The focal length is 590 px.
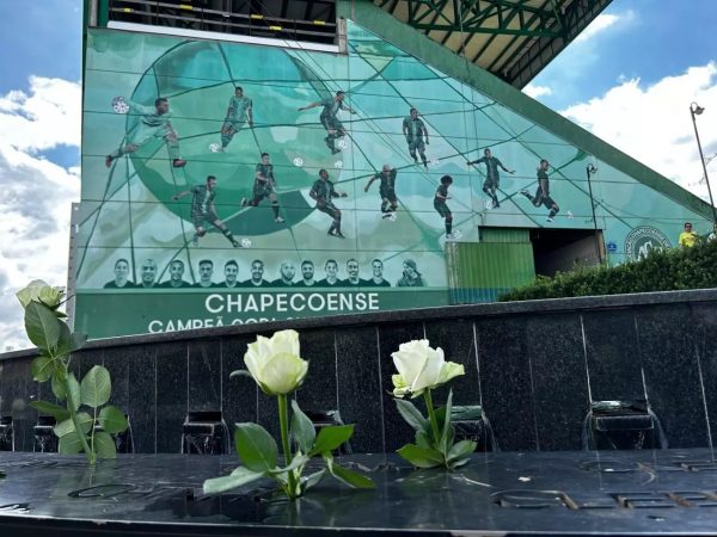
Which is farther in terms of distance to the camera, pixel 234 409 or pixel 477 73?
pixel 477 73

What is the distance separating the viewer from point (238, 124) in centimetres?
1959

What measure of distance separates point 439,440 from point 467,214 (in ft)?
64.2

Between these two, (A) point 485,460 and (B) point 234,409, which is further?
(B) point 234,409

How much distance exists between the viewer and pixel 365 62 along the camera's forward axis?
2108 centimetres

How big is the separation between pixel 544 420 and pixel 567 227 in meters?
19.6

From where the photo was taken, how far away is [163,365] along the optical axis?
490cm

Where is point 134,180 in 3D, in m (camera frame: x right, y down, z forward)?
(-6.96, -2.73, 18.27)

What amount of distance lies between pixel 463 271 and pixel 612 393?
56.3 feet

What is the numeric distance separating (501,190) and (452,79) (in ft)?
14.7

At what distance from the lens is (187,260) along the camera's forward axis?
18391mm

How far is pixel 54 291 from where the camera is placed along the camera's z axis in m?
2.30

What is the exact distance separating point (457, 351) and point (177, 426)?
232cm

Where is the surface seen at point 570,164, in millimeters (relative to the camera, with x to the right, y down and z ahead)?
(7999, -3943, 22172)

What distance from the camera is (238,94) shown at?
776 inches

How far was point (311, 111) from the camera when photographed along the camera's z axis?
20.3 metres

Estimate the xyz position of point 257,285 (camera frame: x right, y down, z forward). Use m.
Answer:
(-3.24, 0.56, 18.89)

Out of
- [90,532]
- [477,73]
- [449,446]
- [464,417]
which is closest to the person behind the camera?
[90,532]

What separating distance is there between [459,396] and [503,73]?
3463 cm

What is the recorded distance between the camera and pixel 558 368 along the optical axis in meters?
3.71

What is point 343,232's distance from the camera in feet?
65.3

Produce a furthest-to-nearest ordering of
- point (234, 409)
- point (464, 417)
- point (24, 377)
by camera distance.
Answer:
point (24, 377) > point (234, 409) > point (464, 417)

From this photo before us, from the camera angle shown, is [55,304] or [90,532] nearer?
[90,532]
